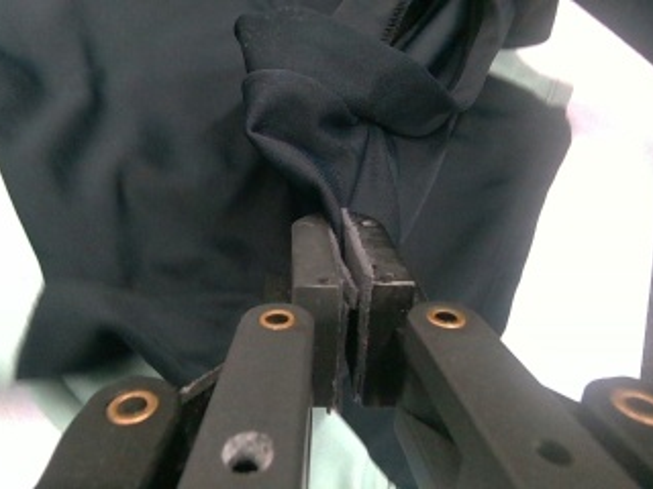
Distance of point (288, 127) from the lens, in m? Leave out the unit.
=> 0.15
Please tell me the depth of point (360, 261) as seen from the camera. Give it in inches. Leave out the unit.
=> 4
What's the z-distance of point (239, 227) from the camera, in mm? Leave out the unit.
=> 168
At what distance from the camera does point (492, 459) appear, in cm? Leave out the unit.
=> 5
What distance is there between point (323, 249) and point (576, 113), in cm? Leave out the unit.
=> 30
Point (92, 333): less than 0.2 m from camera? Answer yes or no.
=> Yes.
